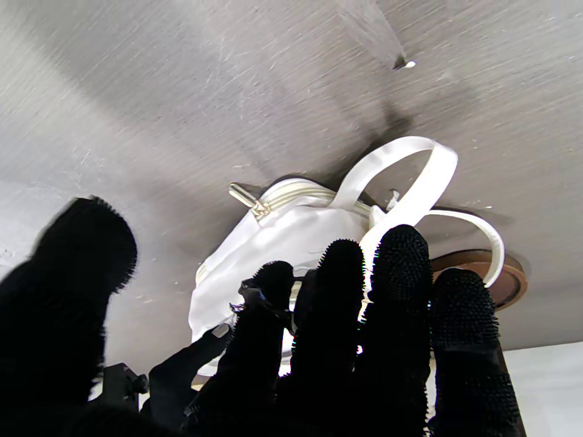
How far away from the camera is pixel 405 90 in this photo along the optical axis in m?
0.210

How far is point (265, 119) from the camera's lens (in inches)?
9.35

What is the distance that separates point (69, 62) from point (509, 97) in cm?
28.1

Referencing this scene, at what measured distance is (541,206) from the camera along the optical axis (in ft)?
0.887

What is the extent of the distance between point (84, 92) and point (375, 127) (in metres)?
0.204

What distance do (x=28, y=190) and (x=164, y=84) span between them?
0.684 ft

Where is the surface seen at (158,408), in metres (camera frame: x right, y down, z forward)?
(-0.100, 0.143, 0.246)

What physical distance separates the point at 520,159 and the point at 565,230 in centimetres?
10.9

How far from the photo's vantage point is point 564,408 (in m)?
0.425

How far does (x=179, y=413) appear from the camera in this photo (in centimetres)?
24.3

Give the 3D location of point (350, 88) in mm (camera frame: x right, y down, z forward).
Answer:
(37, -82, 213)

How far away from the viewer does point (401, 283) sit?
0.091 metres

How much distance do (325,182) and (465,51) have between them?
0.131m

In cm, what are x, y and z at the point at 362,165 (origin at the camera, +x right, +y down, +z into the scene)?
(5.3, -3.9, 24.9)

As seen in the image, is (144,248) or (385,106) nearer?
(385,106)

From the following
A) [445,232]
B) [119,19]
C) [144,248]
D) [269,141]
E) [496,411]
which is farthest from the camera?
[144,248]

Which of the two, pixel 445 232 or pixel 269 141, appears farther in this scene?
pixel 445 232

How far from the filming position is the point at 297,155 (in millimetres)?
259

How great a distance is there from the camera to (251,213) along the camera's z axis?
302mm

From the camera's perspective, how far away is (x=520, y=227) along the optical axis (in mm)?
292

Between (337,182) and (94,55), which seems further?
(337,182)

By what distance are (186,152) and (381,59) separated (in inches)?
6.27

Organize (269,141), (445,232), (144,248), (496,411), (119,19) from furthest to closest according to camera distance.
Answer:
1. (144,248)
2. (445,232)
3. (269,141)
4. (119,19)
5. (496,411)
